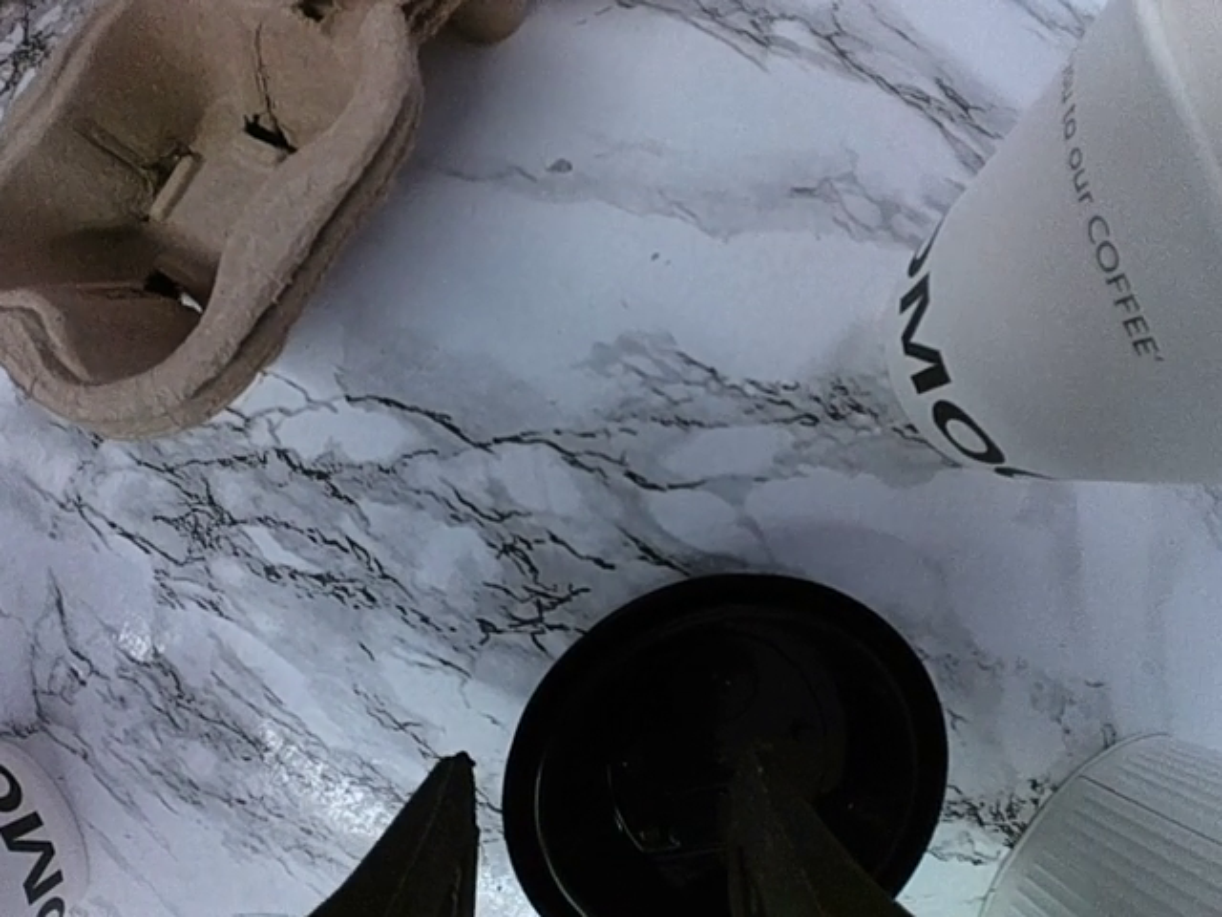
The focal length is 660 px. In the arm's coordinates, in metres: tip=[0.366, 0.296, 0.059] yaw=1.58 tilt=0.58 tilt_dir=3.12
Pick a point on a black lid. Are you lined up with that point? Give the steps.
Black lid: pixel (715, 667)
Spot straight below the gripper: (598, 728)
Error right in the image ~ 0.025 m
Error up in the image ~ 0.011 m
Image right, in the arm's axes = (cos(yaw), sin(yaw)) = (cos(1.58), sin(1.58)) = (-0.009, 1.000)
Image up, in the arm's axes = (-sin(yaw), cos(yaw)) = (-1.000, -0.009)
Move = error right * image right + error up * image up = 0.025 * (-0.009, 1.000) + 0.011 * (-1.000, -0.009) = (-0.011, 0.025) m
Goal = tip + move = (0.366, 0.296) + (-0.011, 0.025) = (0.355, 0.321) m
Length of the move = sqrt((-0.011)**2 + 0.025**2) = 0.027 m
Lined up (within 0.02 m)? 0.027 >= 0.02, so no
